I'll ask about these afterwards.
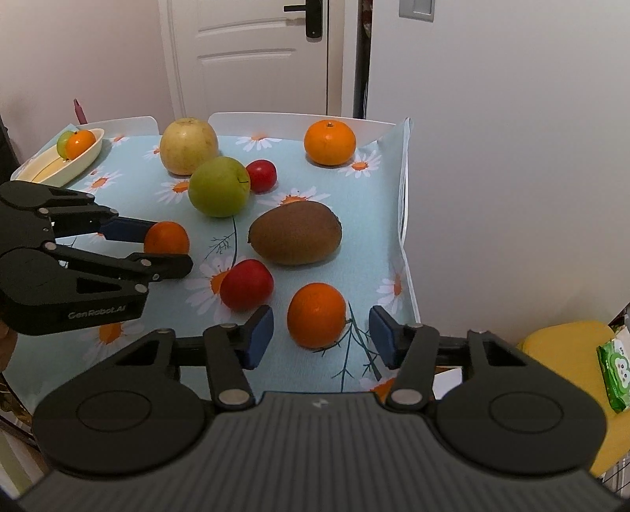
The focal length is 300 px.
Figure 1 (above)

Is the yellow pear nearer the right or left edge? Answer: left
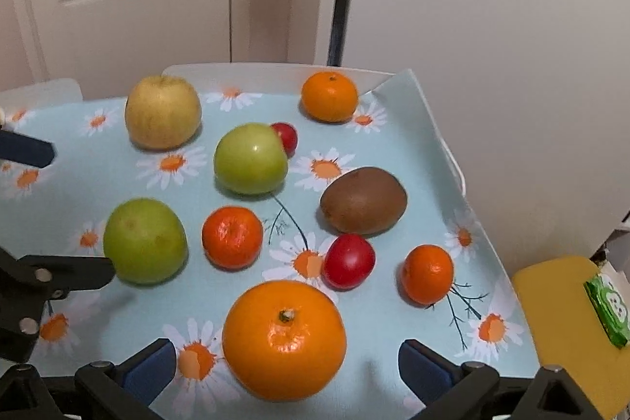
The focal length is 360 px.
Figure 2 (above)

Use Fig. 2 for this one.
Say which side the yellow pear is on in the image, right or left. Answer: left
